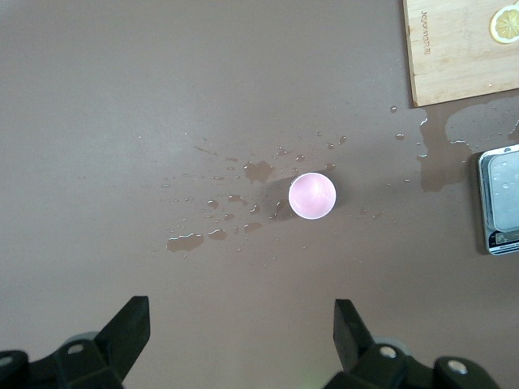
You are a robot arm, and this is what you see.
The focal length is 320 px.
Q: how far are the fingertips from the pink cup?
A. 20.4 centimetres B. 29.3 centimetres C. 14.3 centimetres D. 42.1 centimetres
D
